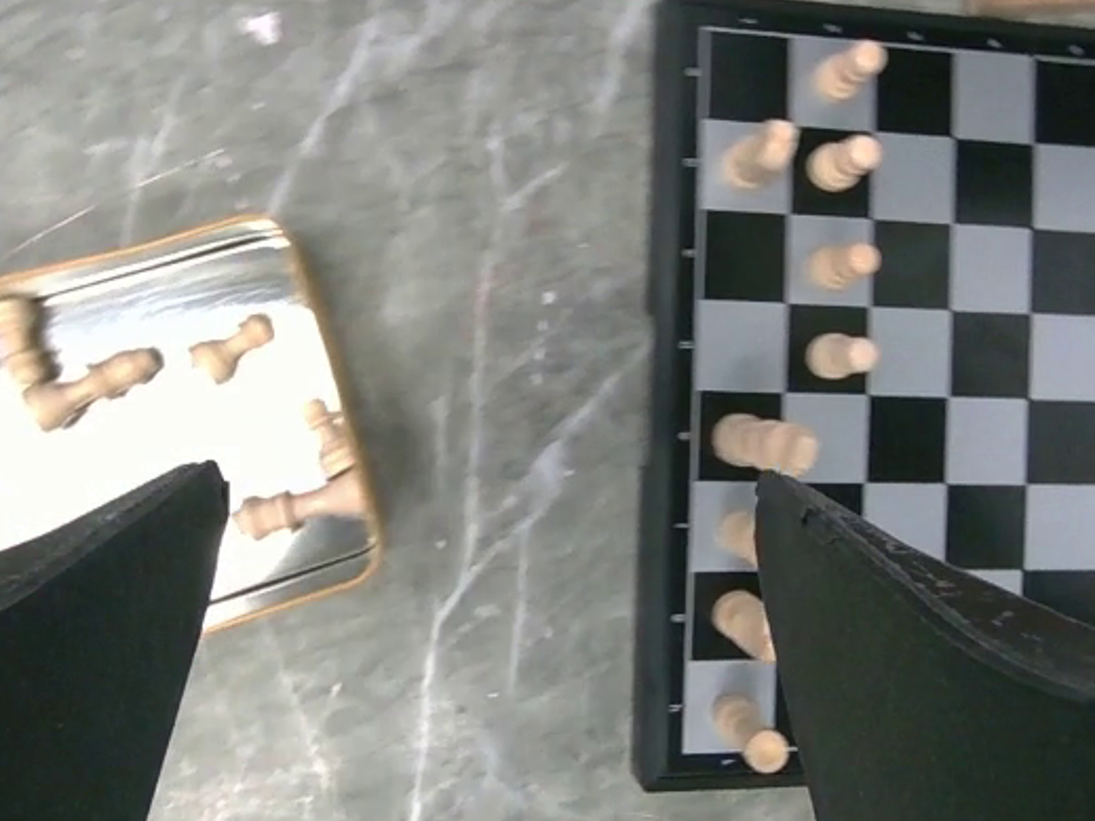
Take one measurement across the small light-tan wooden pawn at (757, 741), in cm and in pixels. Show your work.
True size ≈ 3.2 cm
Edge pixels: (719, 698), (782, 769)
Size in pixels = √((782 - 719)² + (769 - 698)²) = 95 px
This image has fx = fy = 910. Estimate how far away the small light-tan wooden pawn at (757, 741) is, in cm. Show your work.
Distance = focal length · true size / size in pixels = 910 · 3.2 / 95 = 30.7 cm
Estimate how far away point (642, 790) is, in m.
0.333
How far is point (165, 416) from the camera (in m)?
0.309
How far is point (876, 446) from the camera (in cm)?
32.7
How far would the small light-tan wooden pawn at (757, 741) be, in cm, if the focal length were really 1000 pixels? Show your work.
Distance = focal length · true size / size in pixels = 1000 · 3.2 / 95 = 33.7 cm
